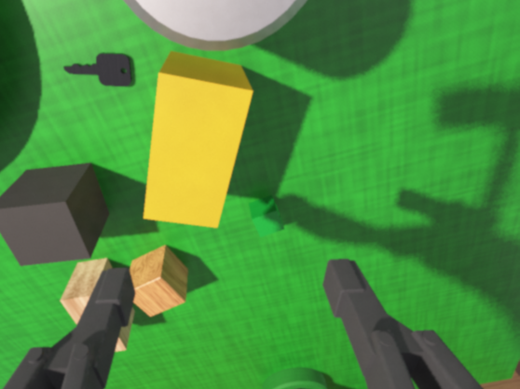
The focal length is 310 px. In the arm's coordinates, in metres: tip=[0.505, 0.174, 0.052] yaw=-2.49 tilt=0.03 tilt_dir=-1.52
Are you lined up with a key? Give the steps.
Key: at (106, 69)
Where the gripper would land: (222, 192)
Offset right in the picture ≈ -0.075 m
Offset up in the picture ≈ 0.065 m
Picture right, in the arm's axes = (cos(yaw), sin(yaw)) = (cos(-2.49), sin(-2.49)) = (-0.795, -0.606)
Picture up, in the arm's axes = (-sin(yaw), cos(yaw)) = (0.606, -0.795)
Move = offset right × picture right + offset up × picture up = -0.075 × (-0.795, -0.606) + 0.065 × (0.606, -0.795) = (0.099, -0.006) m
Goal = tip + move = (0.505, 0.174) + (0.099, -0.006) = (0.604, 0.168) m
Length of the move = √(0.099² + (-0.006)²) = 0.099 m
Lined up (within 0.02 m)? 0.099 ≥ 0.02, so no
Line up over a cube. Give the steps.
Cube: at (266, 216)
Where the gripper would land: (222, 192)
Offset right in the picture ≈ 0.037 m
Offset up in the picture ≈ -0.055 m
Picture right, in the arm's axes = (cos(yaw), sin(yaw)) = (cos(-2.49), sin(-2.49)) = (-0.795, -0.606)
Picture up, in the arm's axes = (-sin(yaw), cos(yaw)) = (0.606, -0.795)
Move = offset right × picture right + offset up × picture up = 0.037 × (-0.795, -0.606) + (-0.055) × (0.606, -0.795) = (-0.063, 0.021) m
Goal = tip + move = (0.505, 0.174) + (-0.063, 0.021) = (0.442, 0.195) m
Length of the move = √((-0.063)² + 0.021²) = 0.066 m
Lined up already (within 0.02 m)? 0.066 ≥ 0.02, so no
